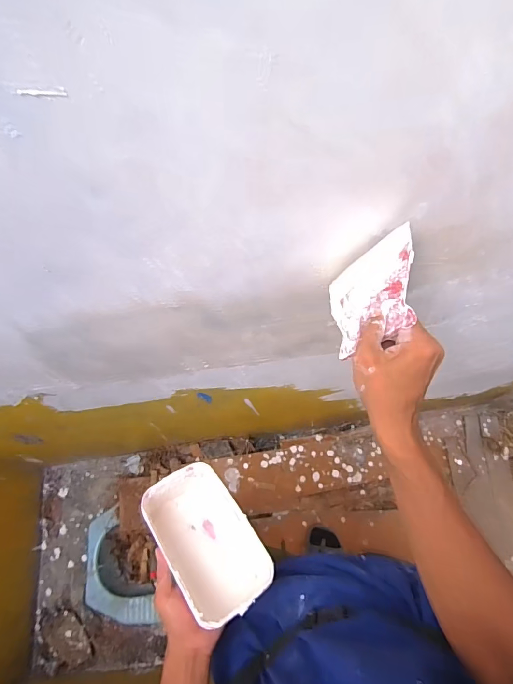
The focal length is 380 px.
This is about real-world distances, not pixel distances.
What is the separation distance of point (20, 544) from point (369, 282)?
4.575 feet

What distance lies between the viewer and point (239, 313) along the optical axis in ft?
1.755

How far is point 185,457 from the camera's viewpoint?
134.0 centimetres

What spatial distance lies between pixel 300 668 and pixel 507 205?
0.517 metres

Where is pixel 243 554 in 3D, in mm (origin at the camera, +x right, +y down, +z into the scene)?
(-19, 303, 548)

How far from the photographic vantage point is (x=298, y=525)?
4.227 feet

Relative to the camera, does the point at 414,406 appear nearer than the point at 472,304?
Yes

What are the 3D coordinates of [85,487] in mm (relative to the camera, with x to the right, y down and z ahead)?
(-604, 515, 1359)

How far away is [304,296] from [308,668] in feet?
1.348

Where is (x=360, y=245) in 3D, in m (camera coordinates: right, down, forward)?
(0.115, -0.107, 0.425)

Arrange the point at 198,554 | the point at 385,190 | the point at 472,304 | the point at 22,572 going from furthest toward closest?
1. the point at 22,572
2. the point at 472,304
3. the point at 198,554
4. the point at 385,190

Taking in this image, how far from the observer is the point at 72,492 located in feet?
4.469

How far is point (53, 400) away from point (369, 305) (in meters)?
0.636

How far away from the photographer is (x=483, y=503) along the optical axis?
49.30 inches

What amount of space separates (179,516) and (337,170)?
0.509 metres

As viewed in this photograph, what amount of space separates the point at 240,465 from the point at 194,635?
826 mm

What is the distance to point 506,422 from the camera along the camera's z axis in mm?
1334

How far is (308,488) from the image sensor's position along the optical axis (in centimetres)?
132.0

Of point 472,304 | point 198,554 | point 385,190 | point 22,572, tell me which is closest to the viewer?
point 385,190

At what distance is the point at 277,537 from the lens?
1273 millimetres

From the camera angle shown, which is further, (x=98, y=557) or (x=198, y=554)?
(x=98, y=557)

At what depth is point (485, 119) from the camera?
29.7cm

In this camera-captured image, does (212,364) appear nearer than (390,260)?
No
